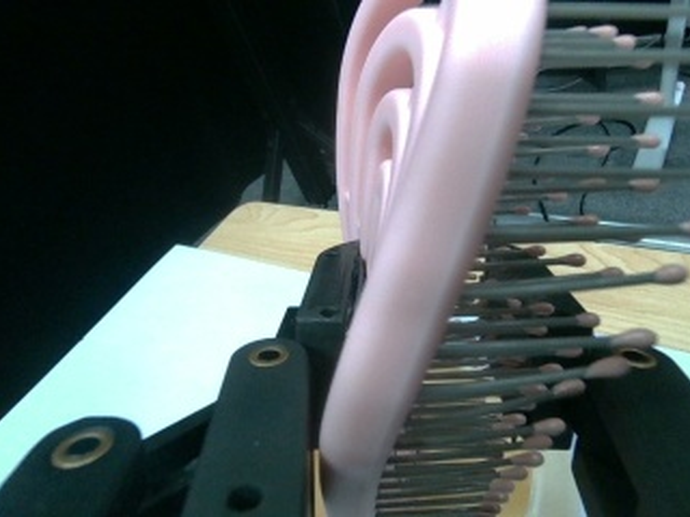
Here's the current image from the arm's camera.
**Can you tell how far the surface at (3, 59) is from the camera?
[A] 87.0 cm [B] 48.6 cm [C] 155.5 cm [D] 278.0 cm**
[A]

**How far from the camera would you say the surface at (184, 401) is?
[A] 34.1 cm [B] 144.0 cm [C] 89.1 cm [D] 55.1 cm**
[A]

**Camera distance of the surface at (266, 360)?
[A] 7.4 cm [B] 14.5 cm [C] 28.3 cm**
[A]

